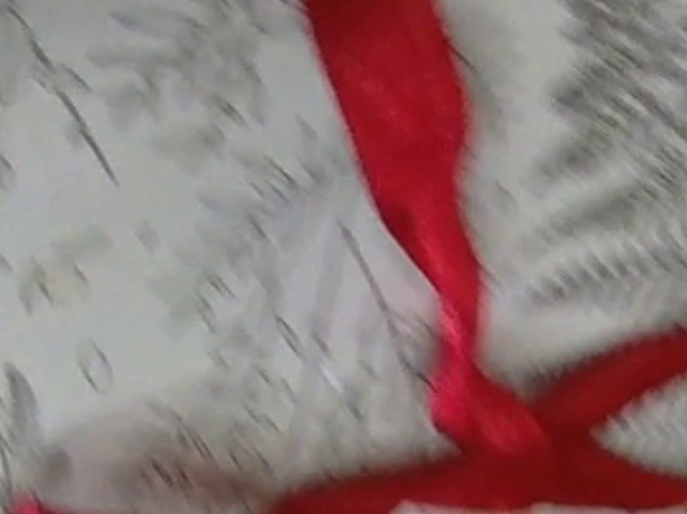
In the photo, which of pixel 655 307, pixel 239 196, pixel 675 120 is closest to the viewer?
pixel 239 196

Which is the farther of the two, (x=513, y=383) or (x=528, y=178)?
(x=513, y=383)

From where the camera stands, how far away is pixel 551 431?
19.2cm

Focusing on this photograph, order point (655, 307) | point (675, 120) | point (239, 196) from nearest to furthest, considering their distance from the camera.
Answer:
1. point (239, 196)
2. point (675, 120)
3. point (655, 307)

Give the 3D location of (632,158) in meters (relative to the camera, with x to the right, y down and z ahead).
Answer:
(0.051, -0.017, 0.173)

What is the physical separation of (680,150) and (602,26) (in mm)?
33

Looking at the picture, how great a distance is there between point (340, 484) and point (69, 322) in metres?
0.06

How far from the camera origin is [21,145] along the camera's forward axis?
13.3 centimetres

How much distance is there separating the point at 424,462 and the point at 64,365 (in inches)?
2.91

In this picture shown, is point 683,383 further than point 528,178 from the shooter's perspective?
Yes

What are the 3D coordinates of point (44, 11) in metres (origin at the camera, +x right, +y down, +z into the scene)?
(-0.038, -0.031, 0.126)

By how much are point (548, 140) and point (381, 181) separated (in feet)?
0.10

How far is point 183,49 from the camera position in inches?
5.30

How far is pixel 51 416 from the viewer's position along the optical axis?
0.16m

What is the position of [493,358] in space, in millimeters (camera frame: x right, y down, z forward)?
(28, 19, 186)

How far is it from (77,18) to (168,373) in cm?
6.0

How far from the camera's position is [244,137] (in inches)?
5.68

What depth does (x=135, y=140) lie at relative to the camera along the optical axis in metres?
0.14

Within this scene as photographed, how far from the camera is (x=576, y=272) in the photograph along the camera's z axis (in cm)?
18.2

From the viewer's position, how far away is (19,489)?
0.16 m

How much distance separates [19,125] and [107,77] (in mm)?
13

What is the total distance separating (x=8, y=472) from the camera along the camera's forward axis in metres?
0.16
